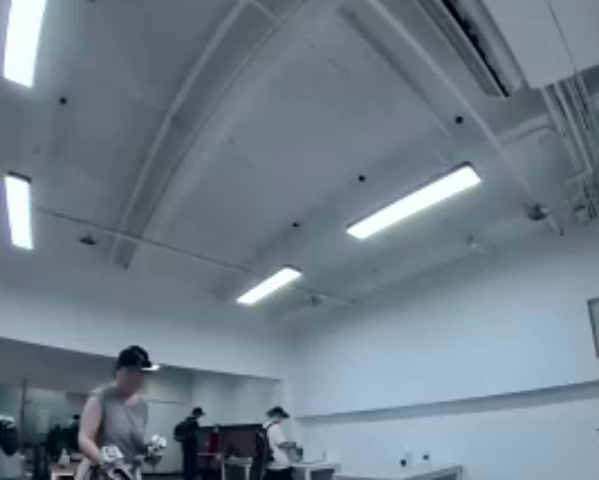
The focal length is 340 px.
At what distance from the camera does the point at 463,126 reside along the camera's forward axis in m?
2.42

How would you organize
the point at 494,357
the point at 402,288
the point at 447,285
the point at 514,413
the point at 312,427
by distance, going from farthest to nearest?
1. the point at 312,427
2. the point at 402,288
3. the point at 447,285
4. the point at 494,357
5. the point at 514,413

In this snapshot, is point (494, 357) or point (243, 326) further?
point (243, 326)

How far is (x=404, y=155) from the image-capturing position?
281.4 cm

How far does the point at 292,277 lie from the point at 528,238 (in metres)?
2.46

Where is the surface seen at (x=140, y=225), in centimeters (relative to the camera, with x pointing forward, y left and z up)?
(419.9, 183.1, 22.4)

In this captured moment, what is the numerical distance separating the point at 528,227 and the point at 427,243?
108.5 cm

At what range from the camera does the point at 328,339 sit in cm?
496.5

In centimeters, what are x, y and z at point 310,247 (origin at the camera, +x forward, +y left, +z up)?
(403.7, -12.4, -8.7)

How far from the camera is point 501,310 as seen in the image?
2853mm

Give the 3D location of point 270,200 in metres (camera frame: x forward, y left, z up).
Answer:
(3.612, 0.285, 0.382)

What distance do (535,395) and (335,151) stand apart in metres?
2.80

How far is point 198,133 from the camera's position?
280.0 centimetres

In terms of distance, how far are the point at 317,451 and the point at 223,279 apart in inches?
113.43

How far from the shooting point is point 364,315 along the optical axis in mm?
4472

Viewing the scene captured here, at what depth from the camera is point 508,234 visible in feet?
9.83

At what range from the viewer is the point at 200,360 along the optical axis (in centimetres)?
488.5

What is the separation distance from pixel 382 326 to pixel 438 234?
4.669ft

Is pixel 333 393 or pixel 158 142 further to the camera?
pixel 333 393

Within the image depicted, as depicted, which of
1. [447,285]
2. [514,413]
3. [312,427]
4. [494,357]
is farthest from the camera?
[312,427]

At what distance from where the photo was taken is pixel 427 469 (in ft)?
8.84

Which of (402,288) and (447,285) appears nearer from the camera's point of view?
(447,285)

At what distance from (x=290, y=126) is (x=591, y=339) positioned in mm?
3025
